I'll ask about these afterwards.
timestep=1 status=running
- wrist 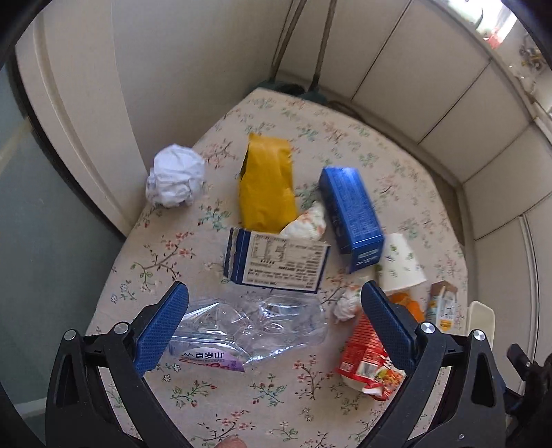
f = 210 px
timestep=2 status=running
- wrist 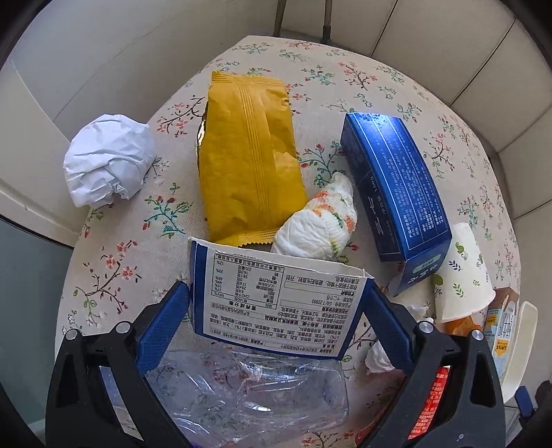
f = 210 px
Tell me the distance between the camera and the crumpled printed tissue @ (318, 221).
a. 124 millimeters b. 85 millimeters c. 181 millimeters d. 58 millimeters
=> a.
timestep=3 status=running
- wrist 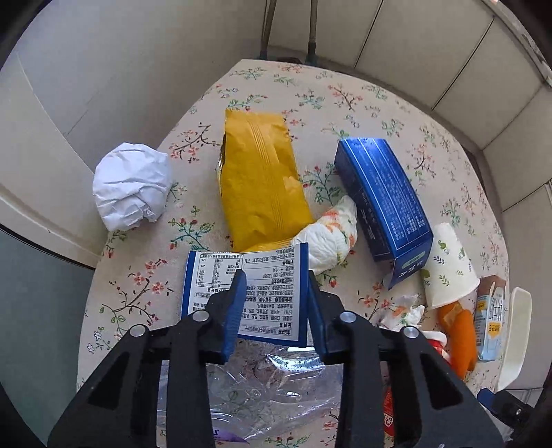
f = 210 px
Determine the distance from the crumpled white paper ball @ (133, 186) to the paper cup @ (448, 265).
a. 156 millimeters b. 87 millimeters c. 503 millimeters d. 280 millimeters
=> d.
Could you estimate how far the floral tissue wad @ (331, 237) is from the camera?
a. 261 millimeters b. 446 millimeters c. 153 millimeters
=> c.
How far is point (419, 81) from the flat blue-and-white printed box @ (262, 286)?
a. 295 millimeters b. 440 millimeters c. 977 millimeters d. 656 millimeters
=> c.
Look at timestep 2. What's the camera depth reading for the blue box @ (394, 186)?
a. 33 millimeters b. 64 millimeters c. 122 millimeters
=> c.
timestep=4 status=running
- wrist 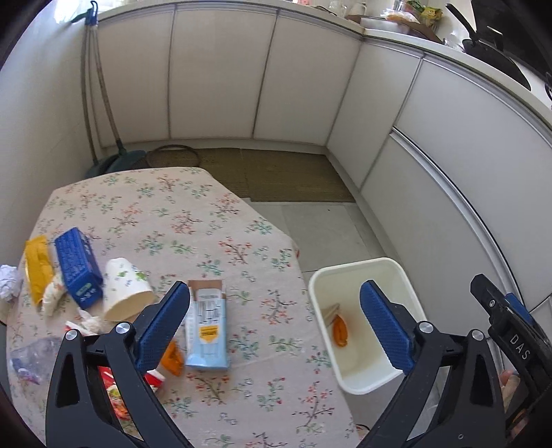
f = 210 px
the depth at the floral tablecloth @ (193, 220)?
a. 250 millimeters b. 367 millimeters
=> b.
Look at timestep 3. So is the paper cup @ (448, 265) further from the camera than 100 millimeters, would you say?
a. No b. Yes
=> b.
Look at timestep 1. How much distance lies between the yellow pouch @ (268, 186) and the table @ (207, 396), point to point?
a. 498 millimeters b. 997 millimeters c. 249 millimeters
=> c.
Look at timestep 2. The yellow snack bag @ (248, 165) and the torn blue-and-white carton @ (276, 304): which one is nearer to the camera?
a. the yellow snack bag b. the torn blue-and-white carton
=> b.
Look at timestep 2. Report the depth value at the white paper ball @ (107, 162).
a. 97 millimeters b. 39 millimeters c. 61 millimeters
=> a.
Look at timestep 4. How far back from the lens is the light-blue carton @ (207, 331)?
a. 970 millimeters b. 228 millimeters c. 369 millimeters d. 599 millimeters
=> b.
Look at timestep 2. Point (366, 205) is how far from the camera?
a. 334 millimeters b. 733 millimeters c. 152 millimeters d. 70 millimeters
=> c.
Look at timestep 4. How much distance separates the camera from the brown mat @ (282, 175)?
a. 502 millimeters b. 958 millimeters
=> b.
